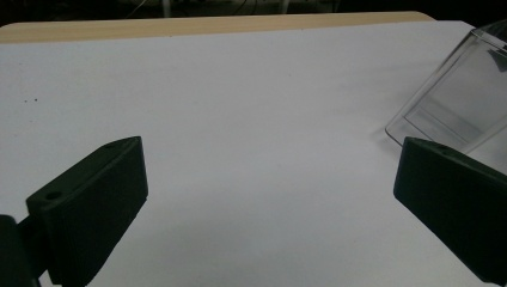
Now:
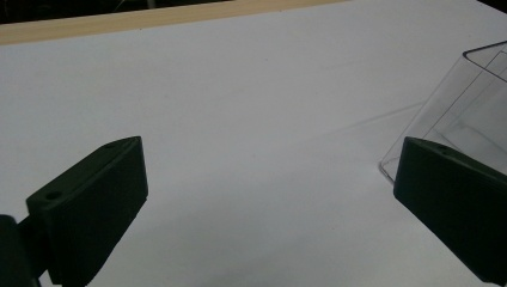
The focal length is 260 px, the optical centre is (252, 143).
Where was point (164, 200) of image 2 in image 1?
[195, 201]
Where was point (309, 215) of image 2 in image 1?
[331, 226]
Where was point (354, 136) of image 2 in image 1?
[372, 155]
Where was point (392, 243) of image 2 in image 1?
[409, 258]
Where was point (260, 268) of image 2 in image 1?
[285, 272]
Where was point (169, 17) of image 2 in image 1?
[195, 27]
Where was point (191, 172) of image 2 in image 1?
[221, 177]
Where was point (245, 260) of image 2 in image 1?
[272, 263]
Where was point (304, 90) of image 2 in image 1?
[325, 107]
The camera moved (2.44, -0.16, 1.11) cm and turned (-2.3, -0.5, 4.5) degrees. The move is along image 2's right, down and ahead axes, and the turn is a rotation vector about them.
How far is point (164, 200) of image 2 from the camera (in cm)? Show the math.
In image 1: (195, 201)
Lens distortion: small
Corrected for the turn = (195, 201) rotated by (2.3, 0.5, -4.5) degrees = (202, 194)
Disparity in x = 202 - 164 = 38 px
Pixels from centre = 202 - 252 = -50 px
Depth = (focal length * move right - pixels from centre * move ahead) / disparity = (260 * 2.44 - (-50) * 1.11) / 38 = (634.4 - (-55.5)) / 38 = 689.9 / 38 = 18.2 cm
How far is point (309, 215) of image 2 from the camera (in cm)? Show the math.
In image 1: (331, 226)
Lens distortion: small
Corrected for the turn = (331, 226) rotated by (2.3, 0.5, -4.5) degrees = (338, 208)
Disparity in x = 338 - 309 = 29 px
Pixels from centre = 338 - 252 = 86 px
Depth = (focal length * move right - pixels from centre * move ahead) / disparity = (260 * 2.44 - 86 * 1.11) / 29 = (634.4 - 95.46) / 29 = 538.94 / 29 = 18.6 cm
